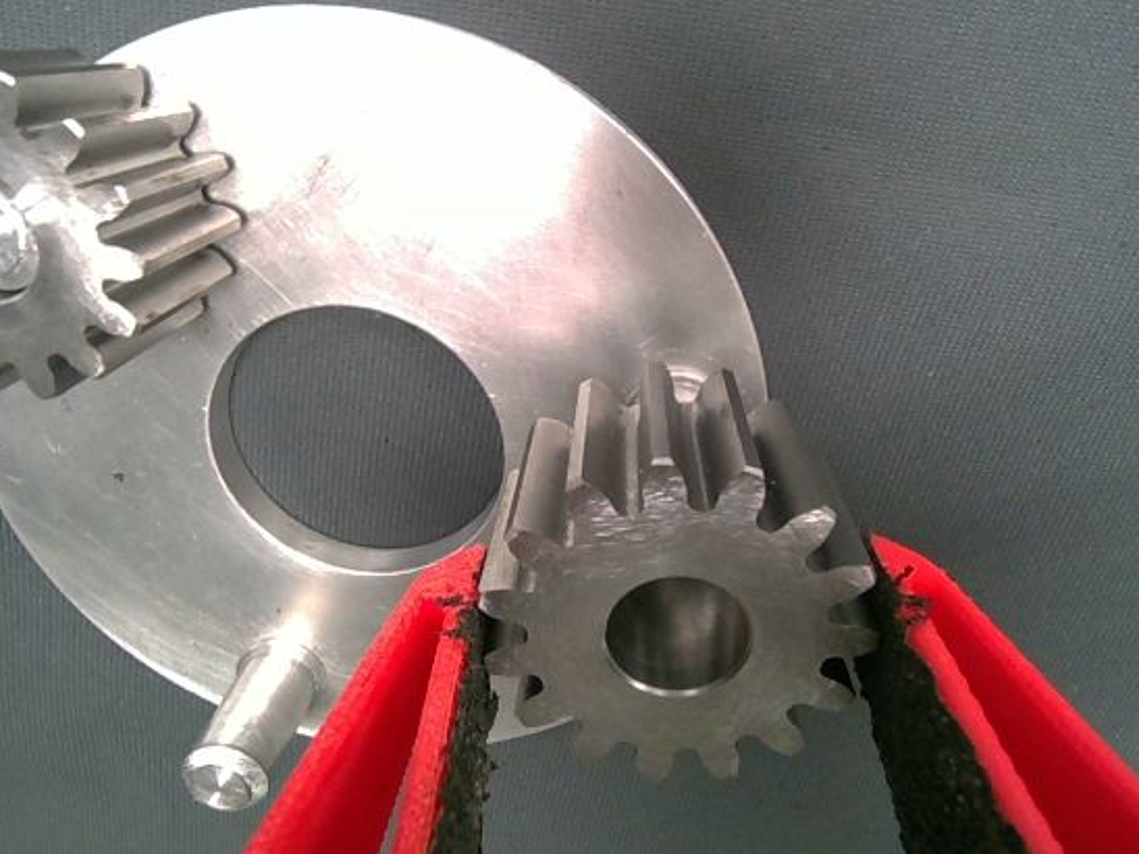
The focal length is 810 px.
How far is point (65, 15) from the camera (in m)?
0.12
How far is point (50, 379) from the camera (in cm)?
10.0
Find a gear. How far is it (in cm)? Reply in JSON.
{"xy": [691, 568], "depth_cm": 8.0}
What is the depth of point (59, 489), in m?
0.14
